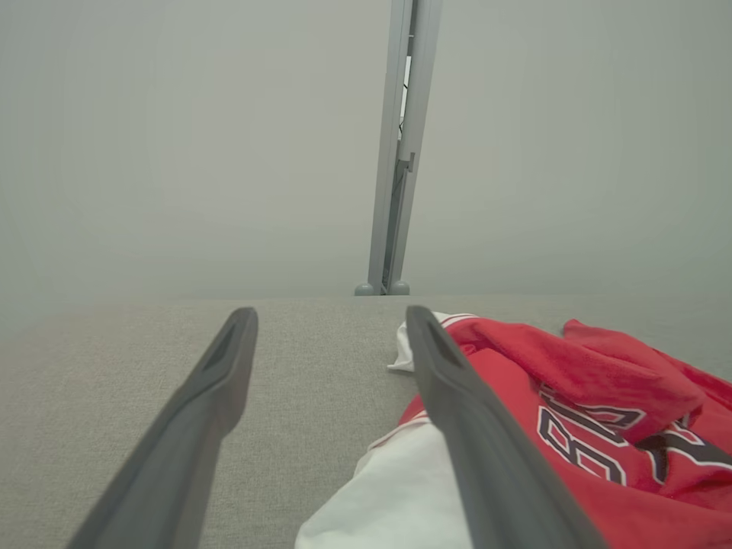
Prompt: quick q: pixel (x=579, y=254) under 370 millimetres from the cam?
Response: No.

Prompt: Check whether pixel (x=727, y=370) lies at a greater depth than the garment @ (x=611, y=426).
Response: Yes.

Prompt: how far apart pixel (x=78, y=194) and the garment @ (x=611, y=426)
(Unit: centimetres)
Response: About 80.8 centimetres.

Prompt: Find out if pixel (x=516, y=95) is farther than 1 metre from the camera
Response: No.

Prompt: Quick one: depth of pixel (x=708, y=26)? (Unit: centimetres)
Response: About 65.2 centimetres.

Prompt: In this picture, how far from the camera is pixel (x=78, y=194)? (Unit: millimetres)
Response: About 624 millimetres.

